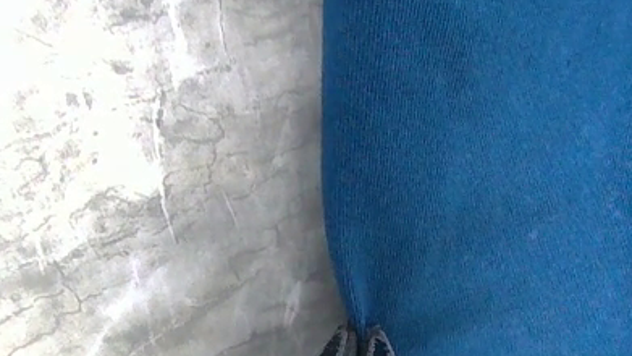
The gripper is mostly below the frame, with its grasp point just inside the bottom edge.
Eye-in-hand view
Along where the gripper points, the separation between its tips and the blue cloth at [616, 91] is 4.1 centimeters.
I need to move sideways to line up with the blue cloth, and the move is 5.8 centimeters to the right.
